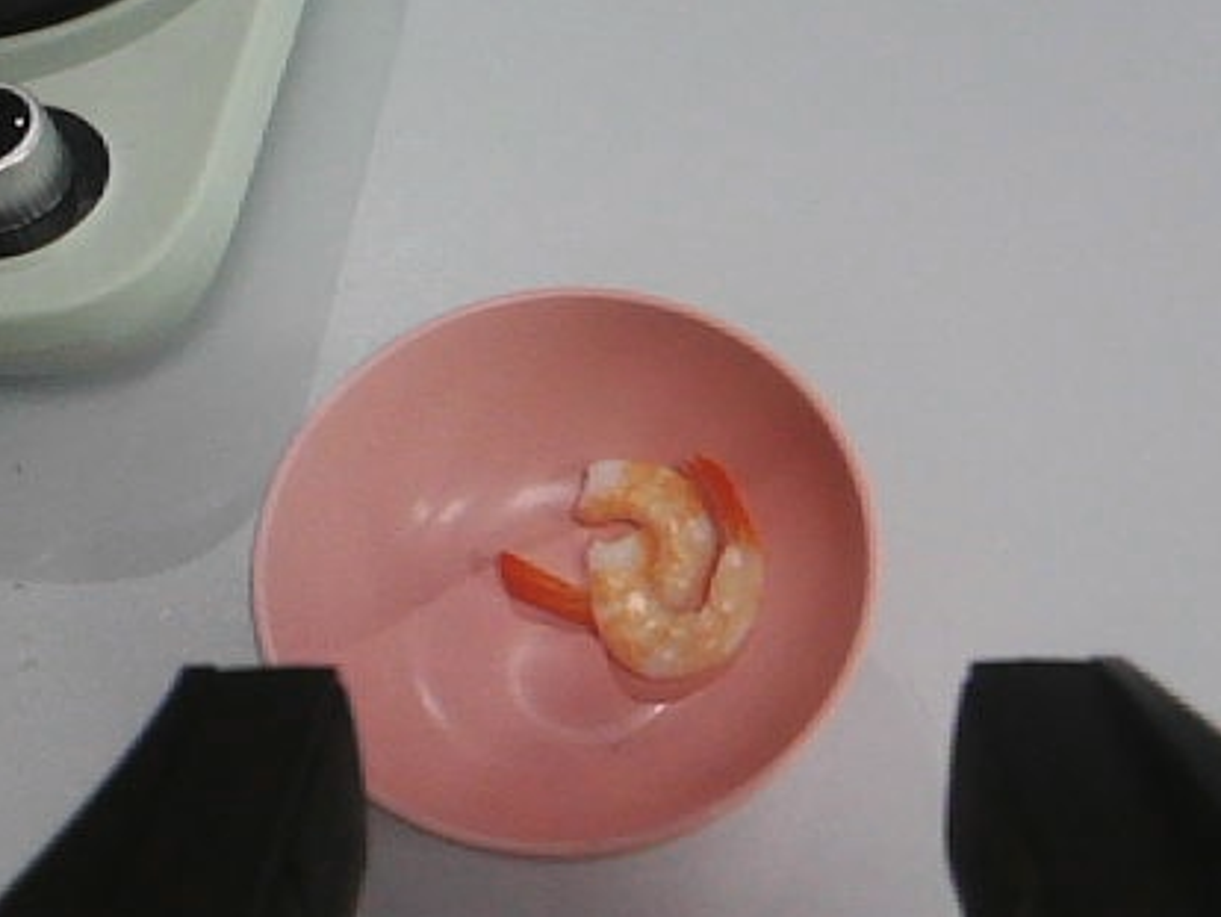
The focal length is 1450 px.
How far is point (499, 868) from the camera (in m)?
0.33
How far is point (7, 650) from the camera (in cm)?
36.5
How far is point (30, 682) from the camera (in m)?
0.36
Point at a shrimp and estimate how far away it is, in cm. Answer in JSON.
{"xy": [662, 635], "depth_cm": 34.6}
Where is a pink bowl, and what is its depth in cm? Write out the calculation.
Position in the image: (437, 464)
Endpoints: (398, 342), (747, 795)
Size in pixels = √((747 - 398)² + (795 - 342)²) = 572 px
Real size ≈ 13.1 cm
Distance from the camera = focal length · real size / size in pixels = 1450 · 13.1 / 572 = 33.2 cm
